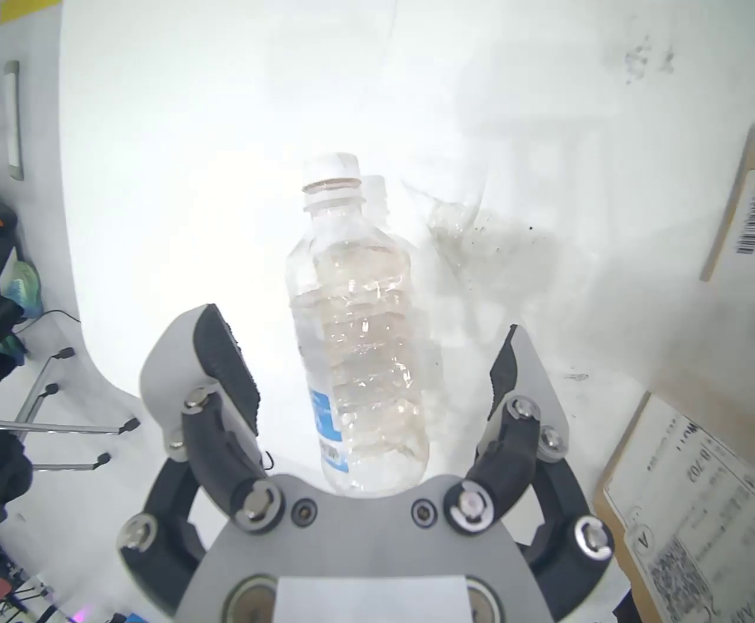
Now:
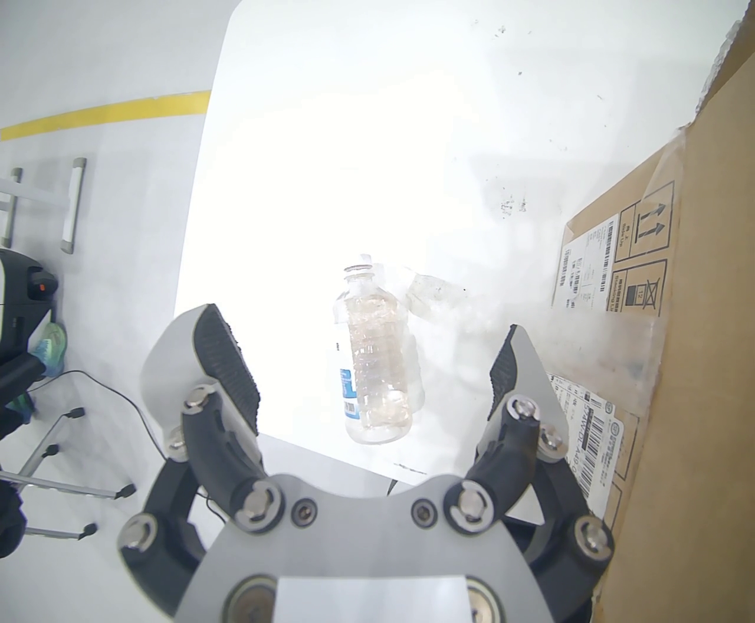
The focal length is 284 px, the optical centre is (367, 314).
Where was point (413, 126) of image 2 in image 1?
out of view
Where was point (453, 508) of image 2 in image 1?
on the gripper
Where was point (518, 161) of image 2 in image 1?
out of view
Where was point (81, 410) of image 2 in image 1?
[70, 350]
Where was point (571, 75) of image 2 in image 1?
out of view
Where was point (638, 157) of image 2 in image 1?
out of view
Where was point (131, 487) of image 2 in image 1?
[134, 421]
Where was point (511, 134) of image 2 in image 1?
out of view
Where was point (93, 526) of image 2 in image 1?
[106, 455]
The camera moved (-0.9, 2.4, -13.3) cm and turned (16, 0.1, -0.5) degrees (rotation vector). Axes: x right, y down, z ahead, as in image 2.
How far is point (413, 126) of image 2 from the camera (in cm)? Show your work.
Same point in image 1: out of view, so can't triangulate
Depth by eye ≈ 30.4 cm
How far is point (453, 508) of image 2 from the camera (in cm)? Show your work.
Same point in image 1: it moves with the camera, so can't triangulate
Depth by eye ≈ 5.6 cm
